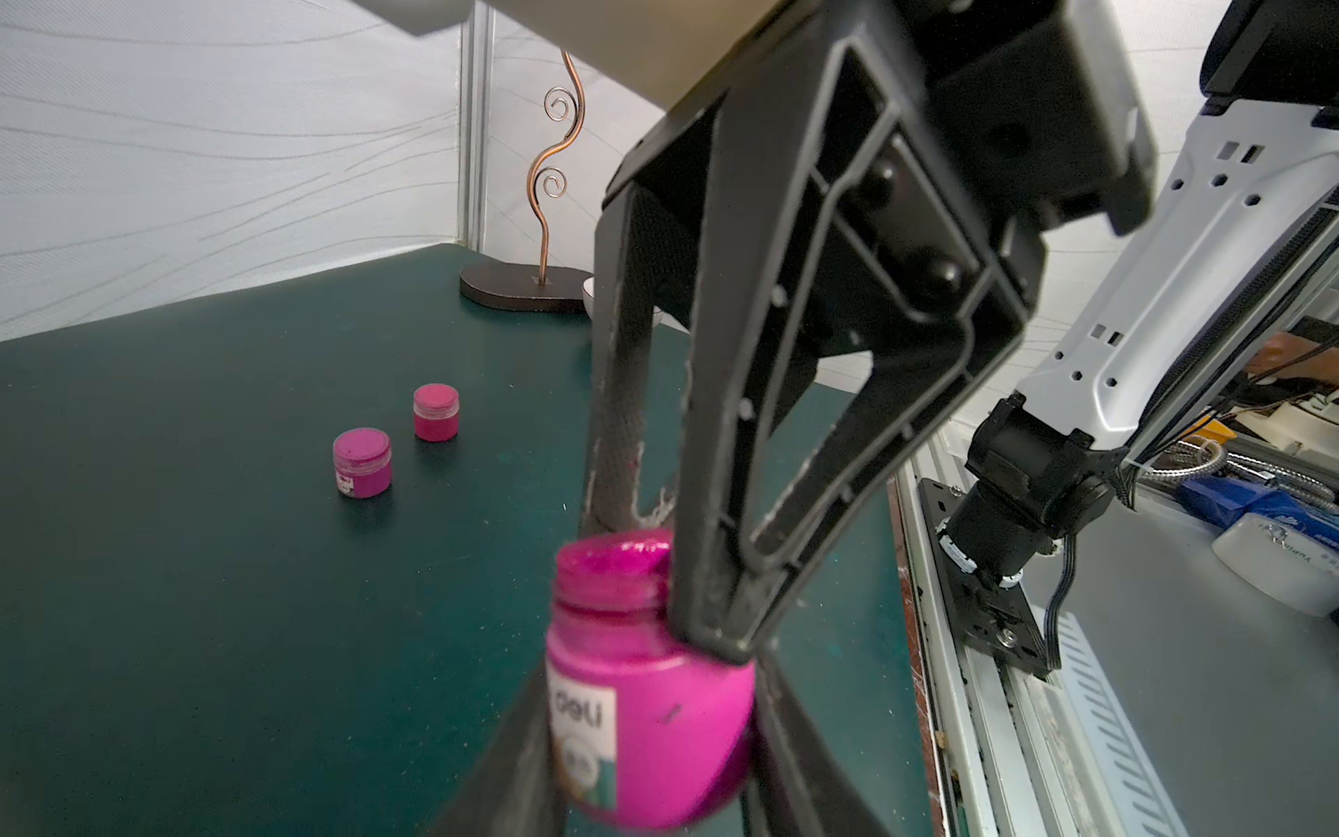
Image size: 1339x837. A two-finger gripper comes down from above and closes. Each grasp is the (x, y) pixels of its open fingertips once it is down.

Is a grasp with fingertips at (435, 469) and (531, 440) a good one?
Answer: No

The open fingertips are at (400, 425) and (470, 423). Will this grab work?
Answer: Yes

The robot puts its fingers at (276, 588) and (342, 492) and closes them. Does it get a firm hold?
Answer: No

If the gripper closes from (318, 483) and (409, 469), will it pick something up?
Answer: Yes

